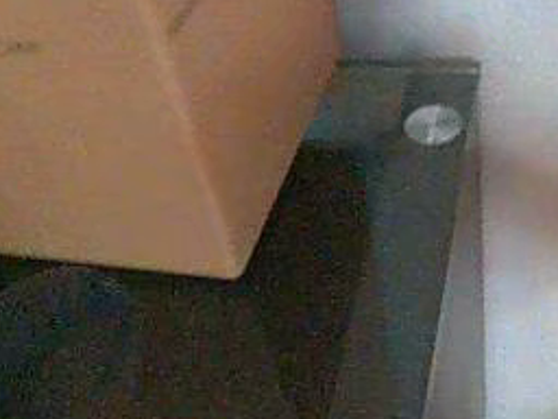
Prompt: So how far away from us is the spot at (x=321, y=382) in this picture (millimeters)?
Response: About 336 mm

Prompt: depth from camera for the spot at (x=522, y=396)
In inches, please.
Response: About 29.8 in

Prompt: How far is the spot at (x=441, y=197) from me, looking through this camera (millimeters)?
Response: About 404 mm

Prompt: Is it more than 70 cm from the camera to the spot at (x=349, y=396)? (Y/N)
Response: N

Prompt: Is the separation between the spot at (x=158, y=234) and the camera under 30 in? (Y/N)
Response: Y

